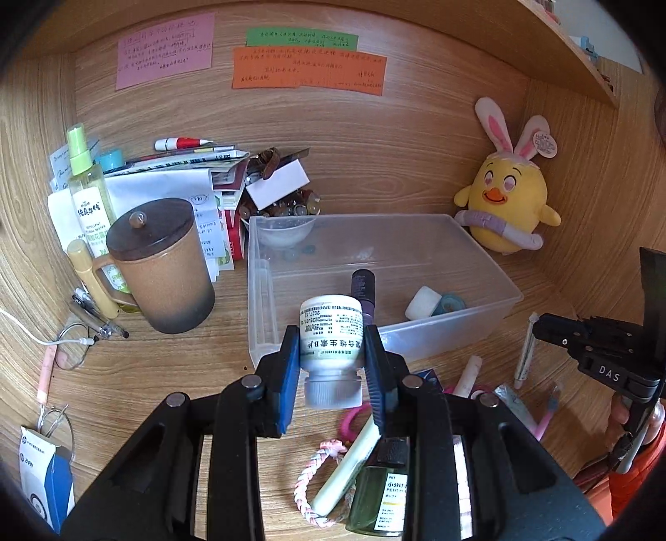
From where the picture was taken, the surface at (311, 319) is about 109 mm away.
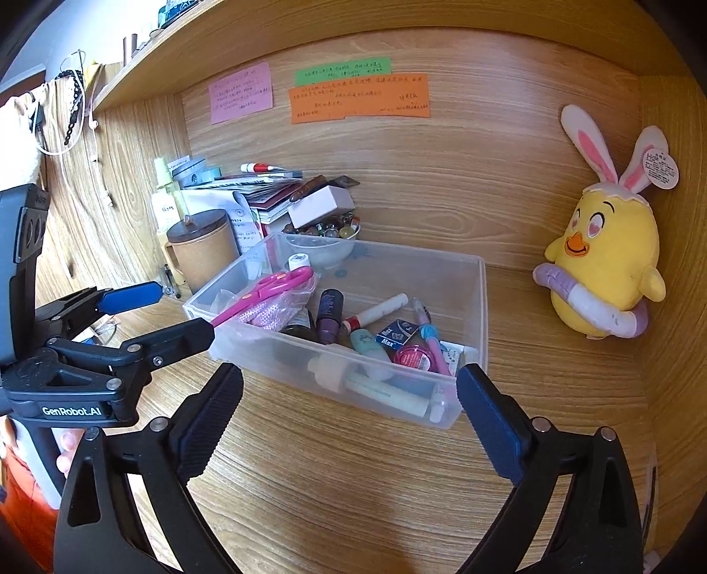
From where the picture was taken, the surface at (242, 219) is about 352 mm away.
